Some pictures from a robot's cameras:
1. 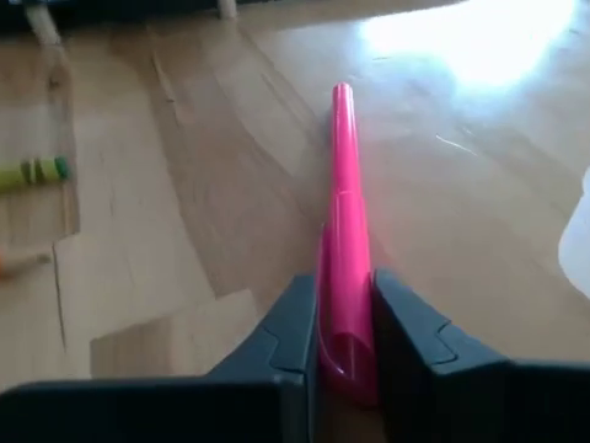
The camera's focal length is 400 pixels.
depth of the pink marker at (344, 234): 11.1 centimeters
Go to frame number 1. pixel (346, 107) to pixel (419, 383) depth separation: 11.8 centimeters
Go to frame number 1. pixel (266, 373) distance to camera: 5.9 centimeters
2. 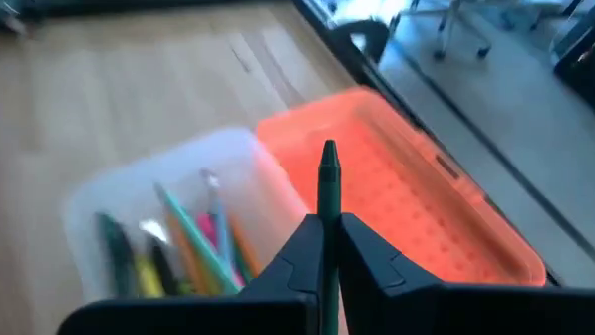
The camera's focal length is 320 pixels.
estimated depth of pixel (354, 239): 8.1 centimeters
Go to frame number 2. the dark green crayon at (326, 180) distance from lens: 9.7 centimeters
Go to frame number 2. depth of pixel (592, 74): 198.2 centimeters
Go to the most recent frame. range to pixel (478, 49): 221.8 centimeters
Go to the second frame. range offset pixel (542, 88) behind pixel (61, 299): 188.5 centimeters
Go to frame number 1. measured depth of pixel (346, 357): 8.4 centimeters
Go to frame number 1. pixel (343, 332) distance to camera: 8.5 centimeters
